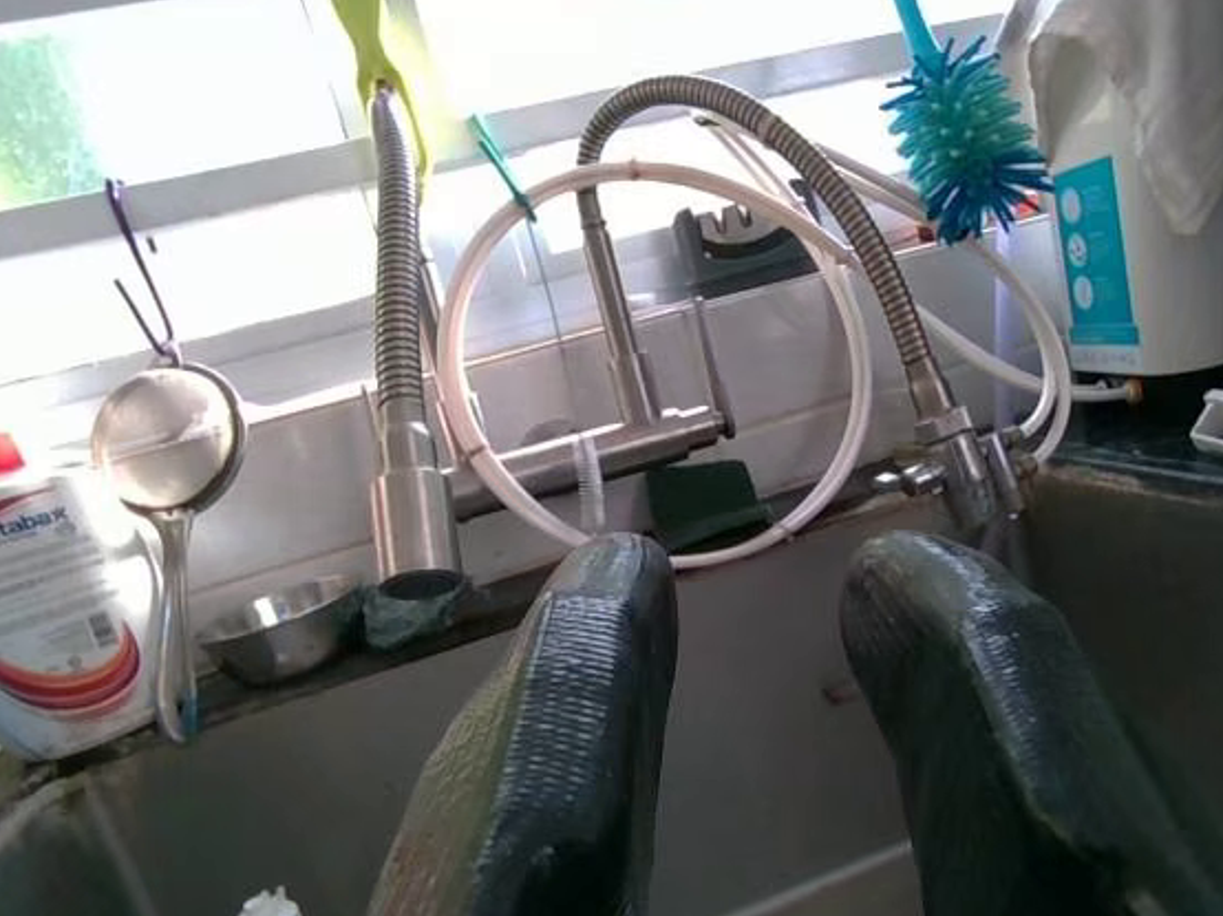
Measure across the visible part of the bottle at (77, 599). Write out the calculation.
Real span ≈ 13.6 cm
Edge pixels: (77, 466), (77, 751)
Span in the image = 751 − 466 = 285 px
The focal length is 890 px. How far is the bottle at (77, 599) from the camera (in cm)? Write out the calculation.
Depth = focal length × real span ÷ span in the image = 890 × 13.6 ÷ 285 = 42.5 cm
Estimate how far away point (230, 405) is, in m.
0.46
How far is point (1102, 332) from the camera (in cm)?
51.0
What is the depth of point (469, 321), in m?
0.50
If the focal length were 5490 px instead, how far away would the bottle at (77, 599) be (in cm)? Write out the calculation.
Depth = focal length × real span ÷ span in the image = 5490 × 13.6 ÷ 285 = 262.0 cm
